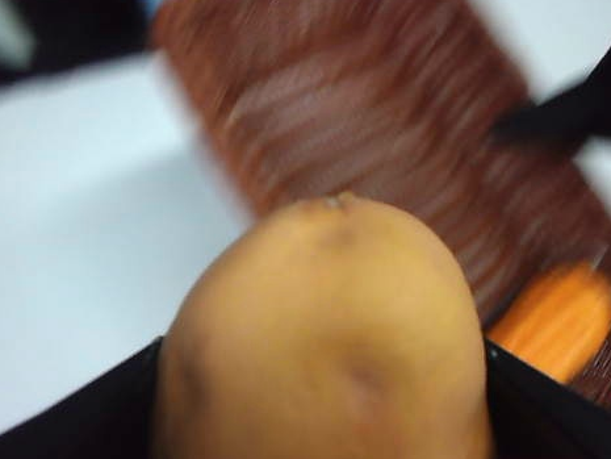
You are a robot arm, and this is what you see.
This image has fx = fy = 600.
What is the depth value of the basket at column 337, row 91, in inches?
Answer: Roughly 15.3 inches.
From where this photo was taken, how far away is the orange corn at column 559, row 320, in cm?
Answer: Roughly 36.3 centimeters.
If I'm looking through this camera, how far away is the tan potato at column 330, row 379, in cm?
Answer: Roughly 9.1 centimeters.
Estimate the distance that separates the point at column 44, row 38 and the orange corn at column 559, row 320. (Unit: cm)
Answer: Roughly 49.2 centimeters.
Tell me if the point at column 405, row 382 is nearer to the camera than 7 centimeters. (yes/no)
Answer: No.
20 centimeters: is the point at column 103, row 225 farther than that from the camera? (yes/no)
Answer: Yes.
